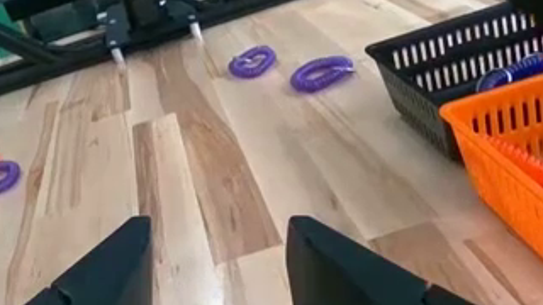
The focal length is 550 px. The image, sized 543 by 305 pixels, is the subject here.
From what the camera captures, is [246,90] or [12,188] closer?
[12,188]

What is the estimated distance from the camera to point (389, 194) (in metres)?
0.361

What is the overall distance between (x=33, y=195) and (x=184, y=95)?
0.183 meters

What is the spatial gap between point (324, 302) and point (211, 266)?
0.831 ft

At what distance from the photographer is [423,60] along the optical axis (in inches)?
16.94

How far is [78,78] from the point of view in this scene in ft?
2.186

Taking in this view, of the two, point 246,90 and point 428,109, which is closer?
point 428,109

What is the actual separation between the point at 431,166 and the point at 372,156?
0.133 ft

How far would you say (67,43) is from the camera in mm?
773

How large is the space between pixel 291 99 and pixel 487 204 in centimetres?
20.8

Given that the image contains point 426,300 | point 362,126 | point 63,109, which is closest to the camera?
point 426,300

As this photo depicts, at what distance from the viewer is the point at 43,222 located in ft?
1.345

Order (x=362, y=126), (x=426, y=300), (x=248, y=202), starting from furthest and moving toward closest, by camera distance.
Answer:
(x=362, y=126)
(x=248, y=202)
(x=426, y=300)

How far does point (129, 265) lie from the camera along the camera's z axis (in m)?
0.079

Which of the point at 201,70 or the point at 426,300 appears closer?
the point at 426,300

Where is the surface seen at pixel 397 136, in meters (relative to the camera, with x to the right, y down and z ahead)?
(0.087, -0.011, 0.412)

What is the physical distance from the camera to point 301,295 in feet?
0.324

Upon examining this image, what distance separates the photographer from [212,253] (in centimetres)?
34.3

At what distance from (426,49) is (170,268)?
0.245 m

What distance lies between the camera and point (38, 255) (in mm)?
375

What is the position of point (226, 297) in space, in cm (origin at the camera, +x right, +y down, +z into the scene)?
(-2.6, 8.1, 31.0)

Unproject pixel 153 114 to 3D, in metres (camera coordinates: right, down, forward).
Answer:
(-0.117, -0.037, 0.532)

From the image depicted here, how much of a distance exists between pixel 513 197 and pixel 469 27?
0.600 feet
